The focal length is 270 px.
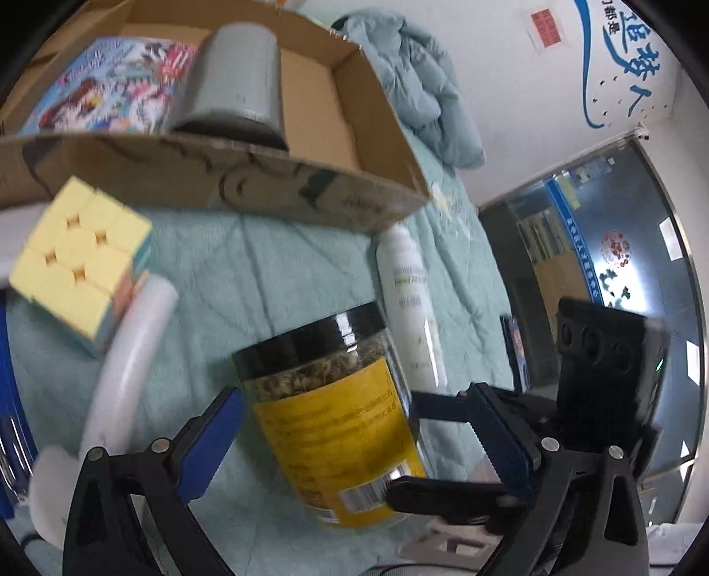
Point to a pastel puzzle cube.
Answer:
[79,262]

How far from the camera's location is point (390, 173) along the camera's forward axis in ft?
0.89

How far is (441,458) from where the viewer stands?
0.830ft

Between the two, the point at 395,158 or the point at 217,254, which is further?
the point at 395,158

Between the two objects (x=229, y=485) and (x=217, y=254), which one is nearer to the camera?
(x=229, y=485)

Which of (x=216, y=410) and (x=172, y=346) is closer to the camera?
(x=216, y=410)

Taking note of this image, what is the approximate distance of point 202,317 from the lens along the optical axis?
15.2cm

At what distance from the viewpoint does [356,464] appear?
0.11 meters

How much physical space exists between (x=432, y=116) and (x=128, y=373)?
0.67 meters

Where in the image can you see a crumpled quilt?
(411, 75)

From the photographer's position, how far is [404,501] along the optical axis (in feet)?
0.33

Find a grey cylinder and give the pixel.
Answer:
[239, 75]

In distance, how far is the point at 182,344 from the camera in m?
0.14

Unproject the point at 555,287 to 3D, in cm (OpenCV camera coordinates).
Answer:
(181.2, -17.8, 198.0)

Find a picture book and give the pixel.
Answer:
[111, 84]

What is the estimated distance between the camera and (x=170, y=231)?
150 millimetres

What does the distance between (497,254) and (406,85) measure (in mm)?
2345

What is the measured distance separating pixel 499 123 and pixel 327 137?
1620 millimetres

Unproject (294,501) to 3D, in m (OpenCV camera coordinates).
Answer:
(-0.041, 0.131, 0.147)

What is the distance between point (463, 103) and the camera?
1.527 ft

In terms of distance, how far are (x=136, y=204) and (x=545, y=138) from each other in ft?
7.52
